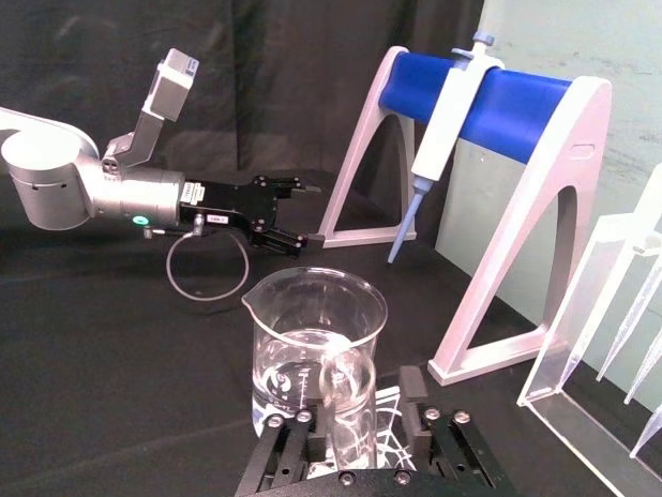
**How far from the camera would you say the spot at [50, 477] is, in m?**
0.285 m or so.

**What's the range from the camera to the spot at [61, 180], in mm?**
Maybe 378 mm.

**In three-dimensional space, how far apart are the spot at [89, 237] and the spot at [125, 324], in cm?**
I get 20.1 cm.

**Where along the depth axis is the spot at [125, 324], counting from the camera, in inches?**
About 16.6 in.

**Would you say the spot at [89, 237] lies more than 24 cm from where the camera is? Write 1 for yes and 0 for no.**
1

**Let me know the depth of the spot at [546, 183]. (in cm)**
Roughly 32.3 cm.

